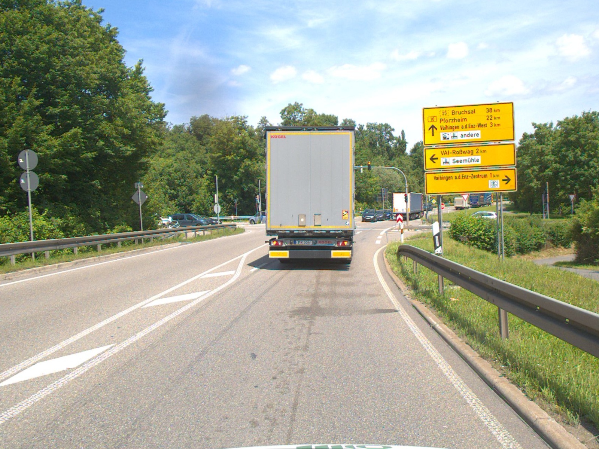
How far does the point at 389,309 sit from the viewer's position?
1028 cm

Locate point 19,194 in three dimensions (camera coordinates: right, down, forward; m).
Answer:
(-10.33, -1.05, 22.52)

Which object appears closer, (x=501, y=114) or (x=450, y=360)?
(x=450, y=360)

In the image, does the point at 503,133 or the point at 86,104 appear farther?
the point at 86,104

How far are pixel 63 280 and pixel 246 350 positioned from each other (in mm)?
9088

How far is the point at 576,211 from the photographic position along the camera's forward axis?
33.7 meters

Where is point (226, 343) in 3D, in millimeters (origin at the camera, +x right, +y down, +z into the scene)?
(-898, 1393, 7450)

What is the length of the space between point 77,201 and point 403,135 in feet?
49.5

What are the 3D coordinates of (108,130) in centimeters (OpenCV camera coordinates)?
(-831, -393, 2651)

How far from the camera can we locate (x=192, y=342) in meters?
7.48

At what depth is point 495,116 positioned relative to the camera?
20.0 m

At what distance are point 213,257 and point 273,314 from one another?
520 inches

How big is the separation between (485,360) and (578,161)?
76671 mm

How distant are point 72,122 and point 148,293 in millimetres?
14220

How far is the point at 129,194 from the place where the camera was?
3342 centimetres

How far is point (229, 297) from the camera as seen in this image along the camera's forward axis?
1153 centimetres

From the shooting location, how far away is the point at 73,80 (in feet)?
78.0

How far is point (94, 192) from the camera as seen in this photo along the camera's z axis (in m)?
26.0

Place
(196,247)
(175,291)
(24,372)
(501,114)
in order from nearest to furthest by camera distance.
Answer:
(24,372)
(175,291)
(501,114)
(196,247)

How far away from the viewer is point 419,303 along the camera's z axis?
33.9 feet

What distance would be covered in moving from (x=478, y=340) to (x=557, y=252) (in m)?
44.1

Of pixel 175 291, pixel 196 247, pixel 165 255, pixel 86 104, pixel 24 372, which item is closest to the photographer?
pixel 24 372
